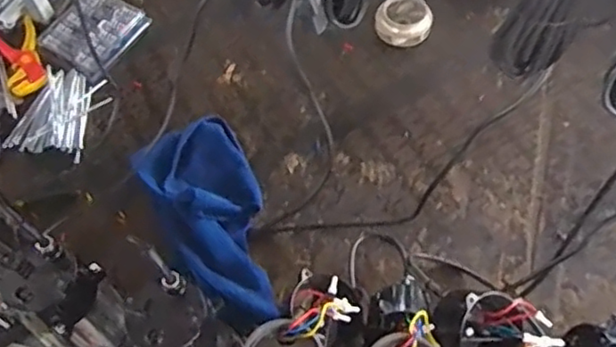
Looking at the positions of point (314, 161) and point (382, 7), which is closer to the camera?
point (314, 161)

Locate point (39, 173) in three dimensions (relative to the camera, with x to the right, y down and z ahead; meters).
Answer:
(-0.432, 0.000, 0.996)

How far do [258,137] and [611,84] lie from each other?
58.1 centimetres

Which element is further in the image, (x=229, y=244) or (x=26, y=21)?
(x=26, y=21)

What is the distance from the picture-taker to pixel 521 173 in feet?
3.206

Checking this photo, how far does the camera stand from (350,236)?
0.933 meters

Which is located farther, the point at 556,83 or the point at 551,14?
the point at 556,83

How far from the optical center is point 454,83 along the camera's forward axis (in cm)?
107.9

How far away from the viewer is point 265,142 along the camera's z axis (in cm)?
103.3

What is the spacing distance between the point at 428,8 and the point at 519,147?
0.992ft

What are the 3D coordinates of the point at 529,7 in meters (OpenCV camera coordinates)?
(0.198, -0.148, 0.567)

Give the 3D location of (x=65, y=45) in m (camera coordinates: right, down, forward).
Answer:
(-0.435, -0.229, 1.112)

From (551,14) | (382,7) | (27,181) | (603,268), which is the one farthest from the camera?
(382,7)

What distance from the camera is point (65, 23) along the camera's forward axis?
3.668ft

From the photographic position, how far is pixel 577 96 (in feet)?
3.359

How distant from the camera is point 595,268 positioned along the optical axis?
89.4 centimetres

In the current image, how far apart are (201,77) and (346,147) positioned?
0.290 metres

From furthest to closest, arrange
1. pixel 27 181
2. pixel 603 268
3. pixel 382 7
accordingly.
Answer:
pixel 382 7
pixel 27 181
pixel 603 268

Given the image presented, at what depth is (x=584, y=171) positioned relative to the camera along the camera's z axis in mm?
976

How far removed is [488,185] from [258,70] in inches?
16.89

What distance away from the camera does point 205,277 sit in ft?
2.839

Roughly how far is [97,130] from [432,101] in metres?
0.559

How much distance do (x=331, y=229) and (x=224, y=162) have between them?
0.634 ft
